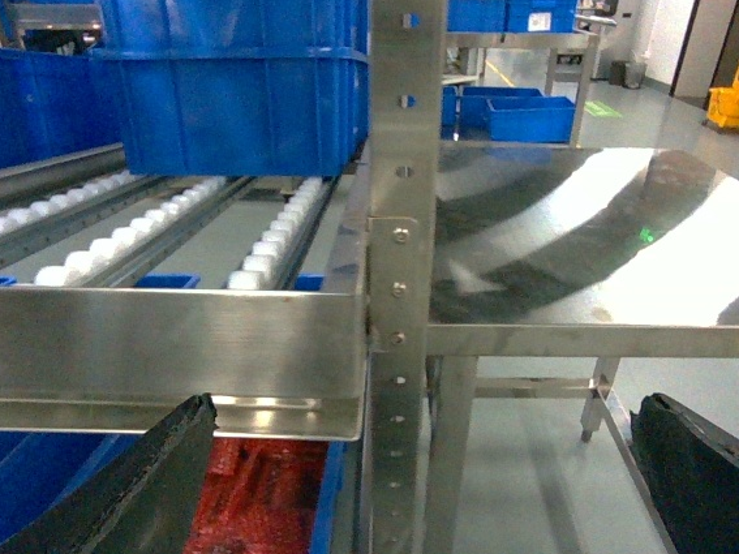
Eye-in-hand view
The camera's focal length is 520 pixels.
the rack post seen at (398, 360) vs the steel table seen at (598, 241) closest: rack post
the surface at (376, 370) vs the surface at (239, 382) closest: surface at (239, 382)
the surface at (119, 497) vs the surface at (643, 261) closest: surface at (119, 497)
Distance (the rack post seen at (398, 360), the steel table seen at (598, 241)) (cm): 34.9
